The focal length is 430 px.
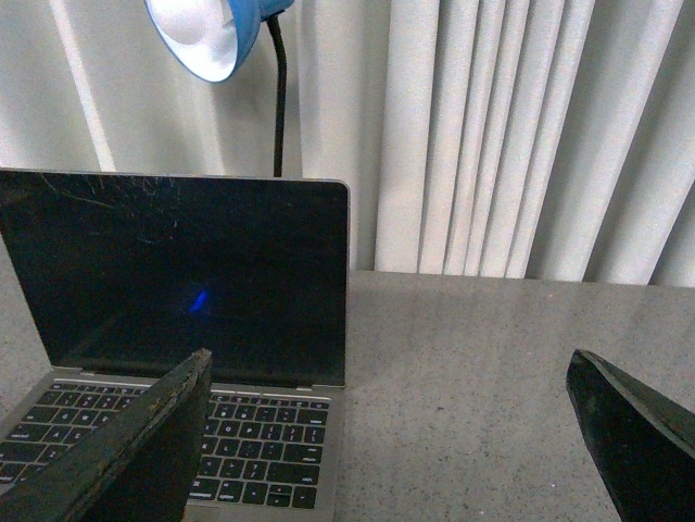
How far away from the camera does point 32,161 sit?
0.576m

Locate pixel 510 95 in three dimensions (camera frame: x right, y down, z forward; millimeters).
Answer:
(181, -191, 479)

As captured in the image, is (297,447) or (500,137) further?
(500,137)

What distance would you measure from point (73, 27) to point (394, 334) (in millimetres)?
495

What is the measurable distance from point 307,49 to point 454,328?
14.33 inches

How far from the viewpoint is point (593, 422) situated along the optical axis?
0.092m

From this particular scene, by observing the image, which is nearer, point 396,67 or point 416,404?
point 416,404

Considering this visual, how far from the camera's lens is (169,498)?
0.082 meters

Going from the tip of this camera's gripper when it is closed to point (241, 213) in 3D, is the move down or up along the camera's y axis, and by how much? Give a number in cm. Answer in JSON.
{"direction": "up", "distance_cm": 6.4}

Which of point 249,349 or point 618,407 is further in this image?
point 249,349

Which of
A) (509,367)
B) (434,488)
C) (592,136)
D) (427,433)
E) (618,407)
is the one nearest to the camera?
(618,407)

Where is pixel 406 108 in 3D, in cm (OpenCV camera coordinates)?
(6.7, -18.1, 49.3)

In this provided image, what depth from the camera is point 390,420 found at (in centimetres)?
40.2

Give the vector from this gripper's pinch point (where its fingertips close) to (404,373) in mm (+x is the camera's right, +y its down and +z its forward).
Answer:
(51, 90, 354)

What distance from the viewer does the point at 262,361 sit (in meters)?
0.419

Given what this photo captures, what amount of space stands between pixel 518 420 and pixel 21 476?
1.398 ft

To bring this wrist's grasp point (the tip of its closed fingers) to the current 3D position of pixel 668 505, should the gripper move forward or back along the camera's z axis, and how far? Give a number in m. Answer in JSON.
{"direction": "back", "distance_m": 0.027}

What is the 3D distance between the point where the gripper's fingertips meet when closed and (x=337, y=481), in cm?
29.0

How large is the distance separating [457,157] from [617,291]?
0.986 ft

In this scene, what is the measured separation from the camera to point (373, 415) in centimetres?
40.6

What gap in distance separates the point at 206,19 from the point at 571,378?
373mm

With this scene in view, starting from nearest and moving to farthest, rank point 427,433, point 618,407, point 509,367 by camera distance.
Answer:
1. point 618,407
2. point 427,433
3. point 509,367

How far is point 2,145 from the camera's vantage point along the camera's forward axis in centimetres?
54.9

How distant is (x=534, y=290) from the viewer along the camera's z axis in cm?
59.2

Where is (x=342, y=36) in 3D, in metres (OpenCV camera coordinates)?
(-0.006, -0.250, 0.467)

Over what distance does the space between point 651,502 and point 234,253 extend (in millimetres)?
321

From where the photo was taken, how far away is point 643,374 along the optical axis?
45.7 cm
